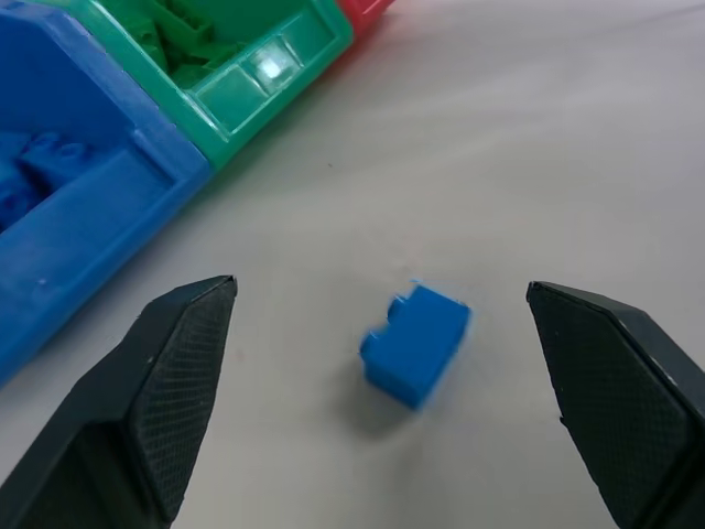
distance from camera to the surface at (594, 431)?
0.075 m.
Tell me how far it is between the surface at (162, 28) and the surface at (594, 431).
0.300 m.
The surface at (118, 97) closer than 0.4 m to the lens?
Yes.
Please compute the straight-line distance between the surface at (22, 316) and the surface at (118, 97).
0.086 m.
